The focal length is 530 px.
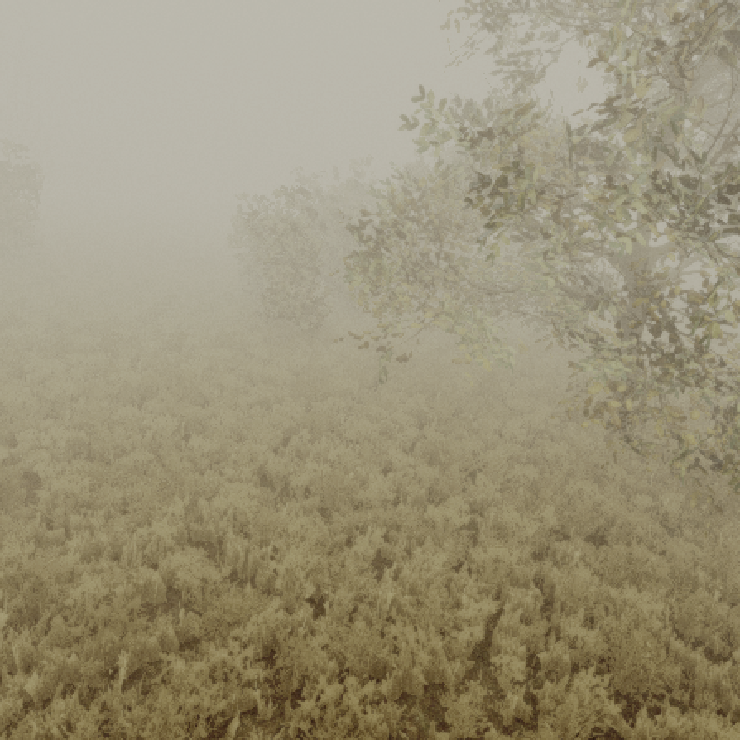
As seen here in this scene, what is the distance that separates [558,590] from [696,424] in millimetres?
7867

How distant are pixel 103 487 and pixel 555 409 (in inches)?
377

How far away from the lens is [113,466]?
25.9 feet

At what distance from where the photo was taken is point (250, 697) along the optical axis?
532 centimetres

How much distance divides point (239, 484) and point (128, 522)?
57.9 inches

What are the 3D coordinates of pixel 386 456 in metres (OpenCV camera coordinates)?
(0.31, 1.51, 9.87)

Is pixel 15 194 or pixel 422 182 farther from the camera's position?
pixel 15 194

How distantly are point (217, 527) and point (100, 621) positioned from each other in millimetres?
2152

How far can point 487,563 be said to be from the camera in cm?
696

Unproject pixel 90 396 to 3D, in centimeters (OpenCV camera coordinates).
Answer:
(-541, 45, 1058)

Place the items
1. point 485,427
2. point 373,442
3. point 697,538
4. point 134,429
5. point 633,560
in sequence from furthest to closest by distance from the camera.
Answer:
point 485,427 → point 373,442 → point 134,429 → point 697,538 → point 633,560

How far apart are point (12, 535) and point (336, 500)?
400 centimetres

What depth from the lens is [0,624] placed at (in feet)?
18.3

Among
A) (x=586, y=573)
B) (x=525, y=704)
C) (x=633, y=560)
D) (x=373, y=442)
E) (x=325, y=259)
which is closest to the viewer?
(x=525, y=704)

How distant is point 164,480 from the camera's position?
8212 mm

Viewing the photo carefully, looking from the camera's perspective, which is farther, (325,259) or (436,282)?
(325,259)

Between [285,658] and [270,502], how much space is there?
9.84ft

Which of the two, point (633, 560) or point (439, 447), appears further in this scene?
point (439, 447)

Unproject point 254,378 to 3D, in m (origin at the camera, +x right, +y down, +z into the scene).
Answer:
(-2.76, 0.13, 12.85)

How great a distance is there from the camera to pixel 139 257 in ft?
81.2

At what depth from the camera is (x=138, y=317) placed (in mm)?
16298

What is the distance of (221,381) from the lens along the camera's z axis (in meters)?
11.9
